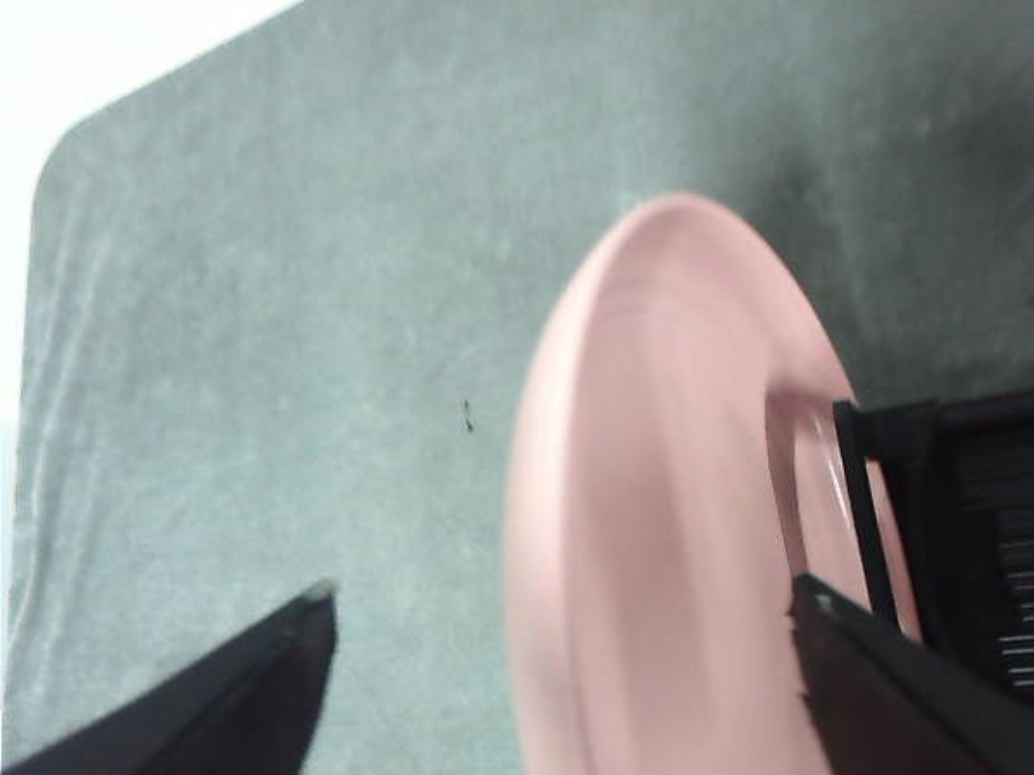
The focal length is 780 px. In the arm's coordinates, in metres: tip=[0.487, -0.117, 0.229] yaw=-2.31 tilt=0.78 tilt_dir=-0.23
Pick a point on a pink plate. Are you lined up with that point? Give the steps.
Pink plate: at (677, 478)
Where the gripper would land if lowered straight down: (763, 628)
Gap right in the picture ≈ -0.010 m
Gap up in the picture ≈ 0.039 m
Picture right, in the arm's axes = (cos(yaw), sin(yaw)) = (cos(-2.31), sin(-2.31)) = (-0.674, -0.739)
Picture up, in the arm's axes = (-sin(yaw), cos(yaw)) = (0.739, -0.674)
Move = gap right × picture right + gap up × picture up = -0.010 × (-0.674, -0.739) + 0.039 × (0.739, -0.674) = (0.036, -0.019) m
New position = tip + move = (0.487, -0.117) + (0.036, -0.019) = (0.523, -0.136) m
Length of the move = √(0.036² + (-0.019)²) = 0.041 m
Lined up (within 0.02 m)? 0.041 ≥ 0.02, so no
